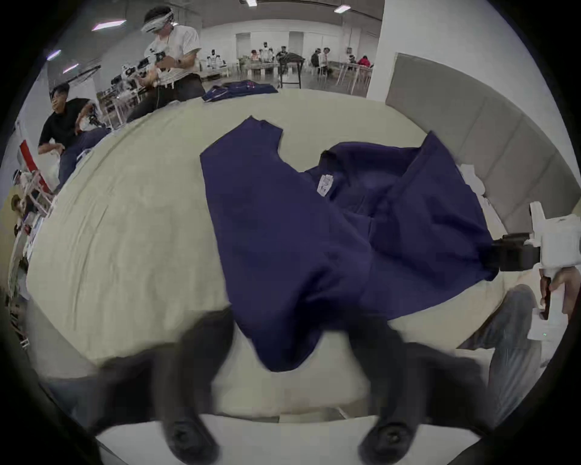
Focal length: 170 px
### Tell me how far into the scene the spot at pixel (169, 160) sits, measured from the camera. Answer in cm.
Maybe 29.5 centimeters.

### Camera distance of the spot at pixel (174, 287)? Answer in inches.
Approximately 6.3 inches.

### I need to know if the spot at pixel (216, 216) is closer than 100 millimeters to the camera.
no

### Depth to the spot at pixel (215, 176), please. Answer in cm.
Close to 23.1 centimeters.

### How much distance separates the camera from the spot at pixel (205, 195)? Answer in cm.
Roughly 22.4 centimeters.

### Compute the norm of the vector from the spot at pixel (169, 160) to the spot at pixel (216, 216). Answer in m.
Approximately 0.249 meters.

